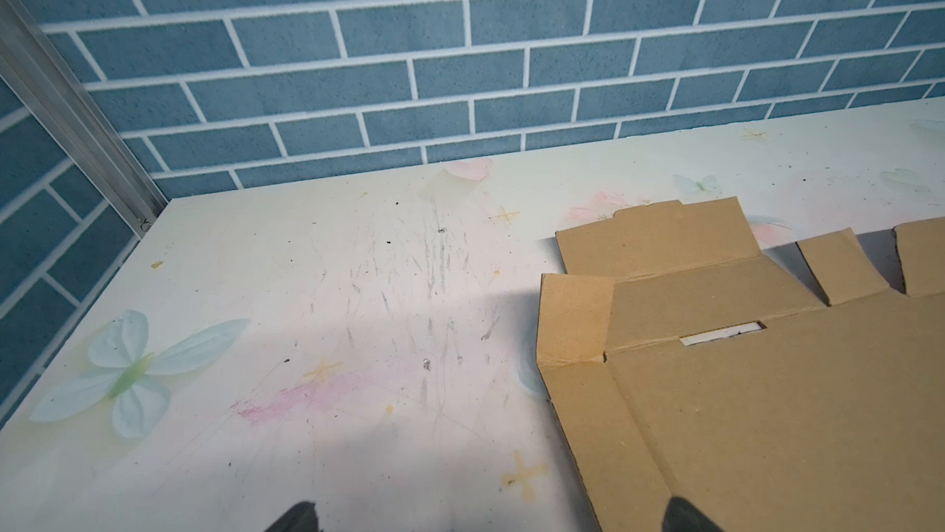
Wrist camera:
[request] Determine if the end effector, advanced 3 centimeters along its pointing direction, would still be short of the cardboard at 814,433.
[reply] yes
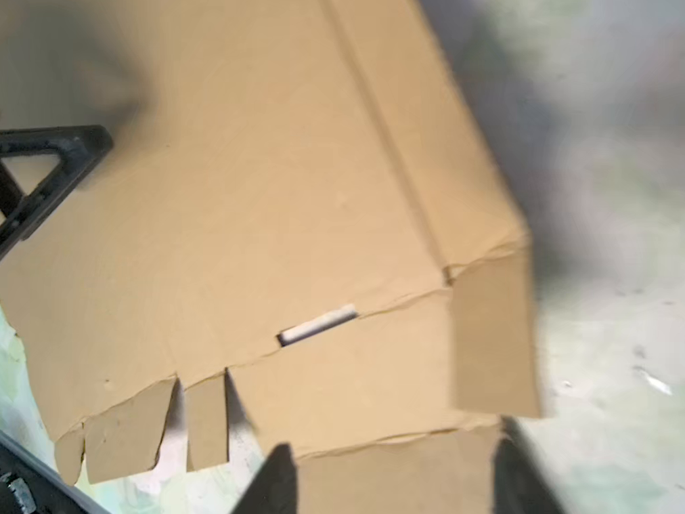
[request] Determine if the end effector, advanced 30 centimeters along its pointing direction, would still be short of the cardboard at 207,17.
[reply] no
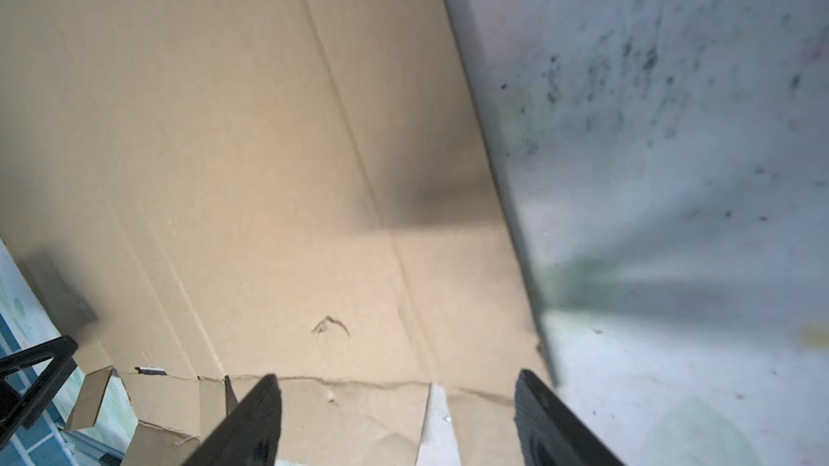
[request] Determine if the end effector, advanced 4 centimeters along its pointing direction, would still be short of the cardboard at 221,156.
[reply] yes
